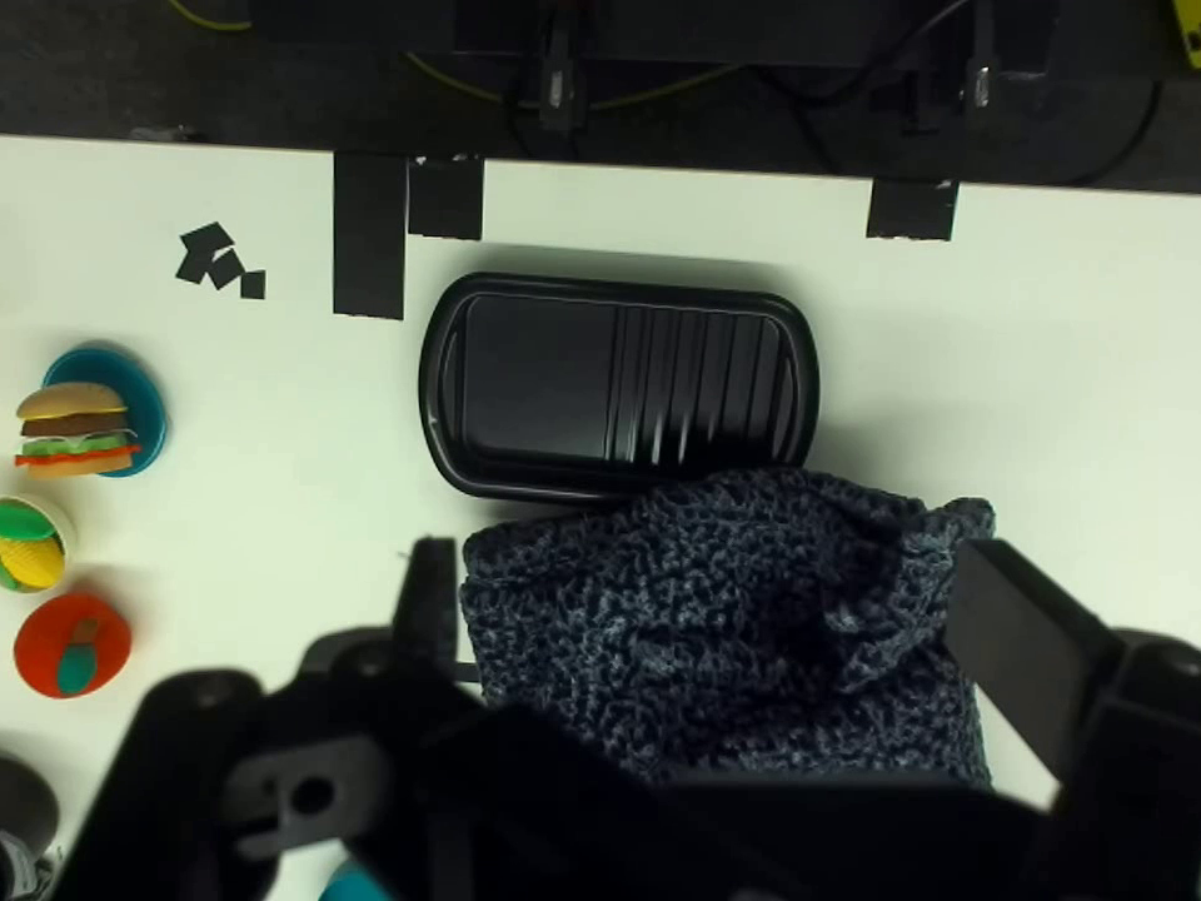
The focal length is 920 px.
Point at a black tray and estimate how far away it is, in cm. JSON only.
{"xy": [531, 376], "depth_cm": 62.5}
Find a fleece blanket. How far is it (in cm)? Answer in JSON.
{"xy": [731, 650], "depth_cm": 54.9}
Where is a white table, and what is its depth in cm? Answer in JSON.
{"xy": [1131, 364], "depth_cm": 57.1}
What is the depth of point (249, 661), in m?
0.761
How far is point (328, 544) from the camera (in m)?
0.710
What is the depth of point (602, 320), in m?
0.605
